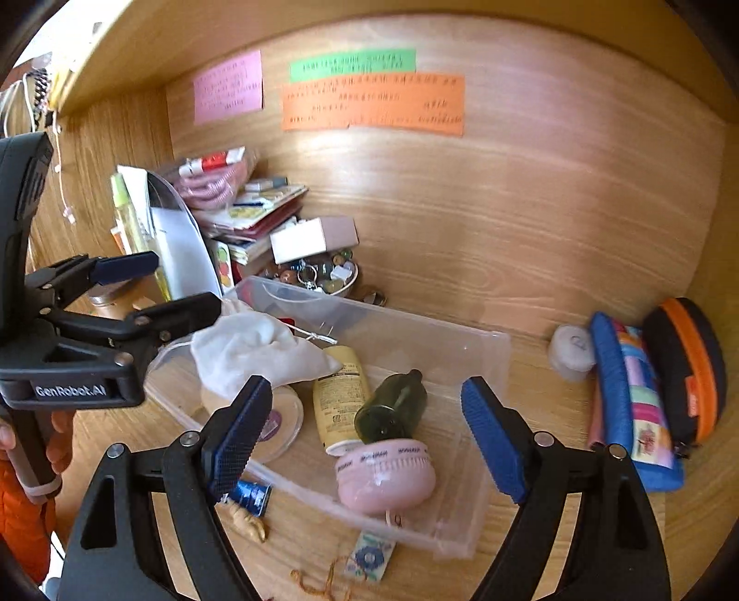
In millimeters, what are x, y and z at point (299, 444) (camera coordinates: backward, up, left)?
(-214, -113, 55)

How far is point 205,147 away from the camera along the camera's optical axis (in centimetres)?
34.1

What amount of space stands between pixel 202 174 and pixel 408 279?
0.289 meters

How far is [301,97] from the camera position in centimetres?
25.6

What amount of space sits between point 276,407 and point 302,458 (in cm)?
5.4

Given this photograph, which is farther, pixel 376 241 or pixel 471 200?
pixel 376 241

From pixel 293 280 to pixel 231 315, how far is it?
0.362 ft

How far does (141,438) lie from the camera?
197mm

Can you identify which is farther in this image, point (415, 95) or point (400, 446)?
point (415, 95)

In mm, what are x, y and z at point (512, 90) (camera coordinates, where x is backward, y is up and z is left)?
(-176, 196, -134)

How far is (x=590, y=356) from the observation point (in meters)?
0.237

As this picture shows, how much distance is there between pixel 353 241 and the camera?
0.325m

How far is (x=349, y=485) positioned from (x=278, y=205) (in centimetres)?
26.8

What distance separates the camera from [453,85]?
0.196 metres

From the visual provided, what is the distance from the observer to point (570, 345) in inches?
10.00

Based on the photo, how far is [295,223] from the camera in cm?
33.5

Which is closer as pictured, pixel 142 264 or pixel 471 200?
pixel 142 264

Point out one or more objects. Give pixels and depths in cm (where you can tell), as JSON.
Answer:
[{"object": "dark green bottle", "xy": [393, 407], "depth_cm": 17.8}, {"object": "black-orange pouch", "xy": [684, 365]}, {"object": "clear plastic bin", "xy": [490, 370]}, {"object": "blue pencil case", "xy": [633, 398]}, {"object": "white cloth pouch", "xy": [250, 347], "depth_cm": 19.3}, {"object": "pink round case", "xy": [386, 476], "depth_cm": 13.7}]
